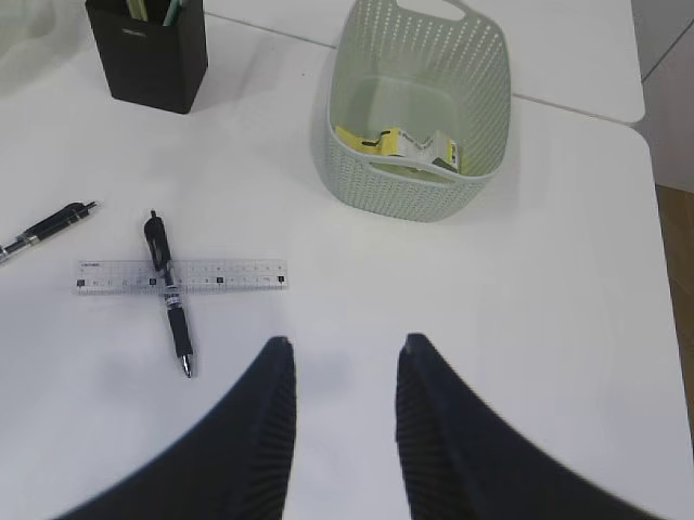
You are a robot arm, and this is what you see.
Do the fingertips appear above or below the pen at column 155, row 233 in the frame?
below
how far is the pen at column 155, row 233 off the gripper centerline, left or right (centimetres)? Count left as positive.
14.8
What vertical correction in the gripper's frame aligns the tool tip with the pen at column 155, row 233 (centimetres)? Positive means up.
-10.3
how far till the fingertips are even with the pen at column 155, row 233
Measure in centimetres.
30.5
